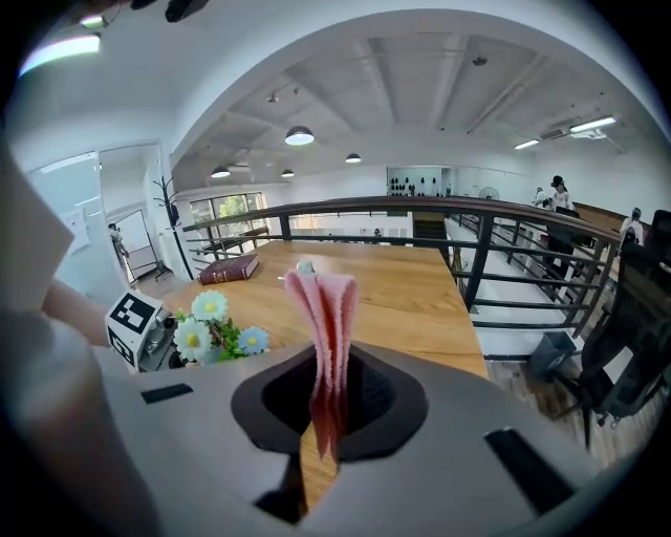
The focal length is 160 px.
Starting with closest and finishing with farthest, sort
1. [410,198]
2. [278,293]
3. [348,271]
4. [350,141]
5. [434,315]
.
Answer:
1. [434,315]
2. [278,293]
3. [348,271]
4. [410,198]
5. [350,141]

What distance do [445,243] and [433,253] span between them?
0.195 m

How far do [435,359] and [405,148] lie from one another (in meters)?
6.476

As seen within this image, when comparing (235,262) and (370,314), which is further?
(235,262)

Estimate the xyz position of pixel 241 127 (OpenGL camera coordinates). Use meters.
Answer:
(-2.470, 3.589, -3.020)

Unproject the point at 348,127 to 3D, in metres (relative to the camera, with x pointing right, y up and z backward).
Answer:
(0.403, 4.372, -4.146)

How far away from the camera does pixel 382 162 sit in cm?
521.0

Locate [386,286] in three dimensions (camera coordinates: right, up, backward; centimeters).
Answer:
(14.6, -6.5, -44.6)

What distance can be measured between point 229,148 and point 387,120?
498.5 cm

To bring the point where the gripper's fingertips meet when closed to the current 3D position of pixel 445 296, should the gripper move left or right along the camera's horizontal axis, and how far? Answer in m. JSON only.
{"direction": "right", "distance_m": 0.298}

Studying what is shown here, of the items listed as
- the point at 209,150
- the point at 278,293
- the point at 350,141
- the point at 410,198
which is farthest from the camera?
the point at 350,141

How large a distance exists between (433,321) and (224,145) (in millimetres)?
5976

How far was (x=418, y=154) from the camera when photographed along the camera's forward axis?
460.4 centimetres

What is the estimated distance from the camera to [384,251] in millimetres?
704

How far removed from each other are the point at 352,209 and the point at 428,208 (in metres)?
0.403

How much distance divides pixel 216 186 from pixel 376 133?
568.6 cm

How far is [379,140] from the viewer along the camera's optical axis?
4.588 m

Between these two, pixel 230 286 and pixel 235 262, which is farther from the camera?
pixel 235 262

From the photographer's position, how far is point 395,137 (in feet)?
14.391

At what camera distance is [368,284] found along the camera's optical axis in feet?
1.527

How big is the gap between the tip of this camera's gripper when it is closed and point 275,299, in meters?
0.366

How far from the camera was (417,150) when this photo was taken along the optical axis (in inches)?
177.36

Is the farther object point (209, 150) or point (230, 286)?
point (209, 150)

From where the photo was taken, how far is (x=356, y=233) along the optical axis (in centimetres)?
585.4

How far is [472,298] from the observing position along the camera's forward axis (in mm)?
758

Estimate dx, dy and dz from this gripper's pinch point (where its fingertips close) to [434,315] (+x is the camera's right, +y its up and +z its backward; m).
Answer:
(0.232, -0.063, -0.213)

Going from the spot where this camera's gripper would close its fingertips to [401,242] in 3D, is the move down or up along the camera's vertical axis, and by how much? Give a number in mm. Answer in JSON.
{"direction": "up", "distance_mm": 174}
